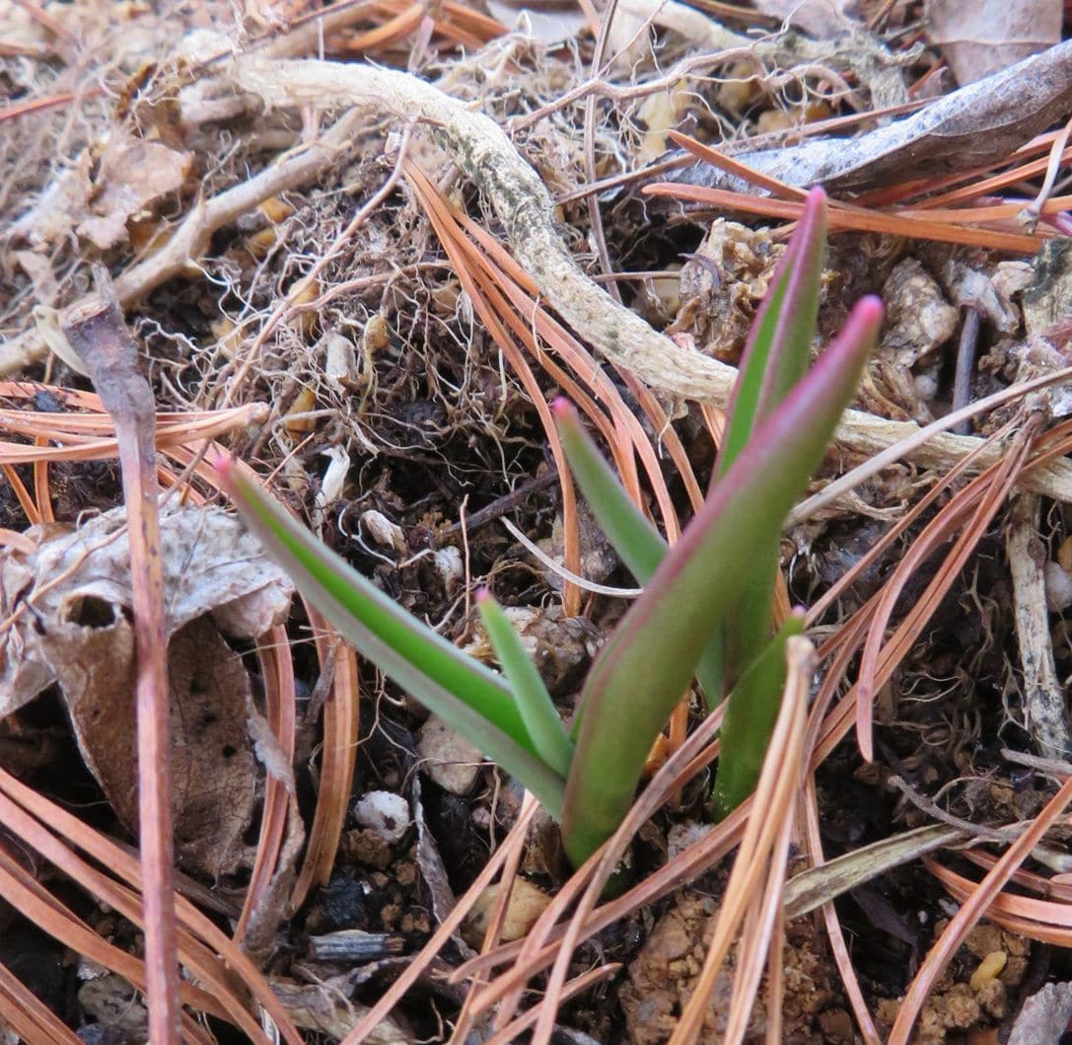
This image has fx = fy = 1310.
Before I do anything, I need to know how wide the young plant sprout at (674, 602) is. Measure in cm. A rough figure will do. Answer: about 5 cm
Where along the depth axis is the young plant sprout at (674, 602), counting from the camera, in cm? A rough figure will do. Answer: about 10 cm
